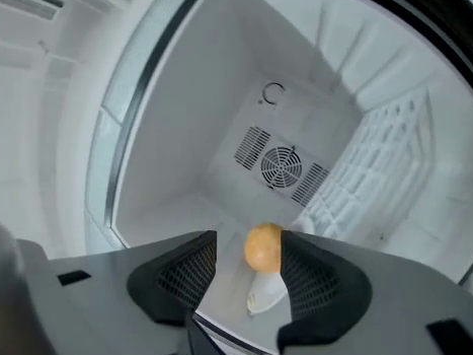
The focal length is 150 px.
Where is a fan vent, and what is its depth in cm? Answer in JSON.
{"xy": [282, 168], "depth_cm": 30.0}
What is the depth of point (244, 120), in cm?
31.8
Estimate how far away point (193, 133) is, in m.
0.230
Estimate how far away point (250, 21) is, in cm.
16.4
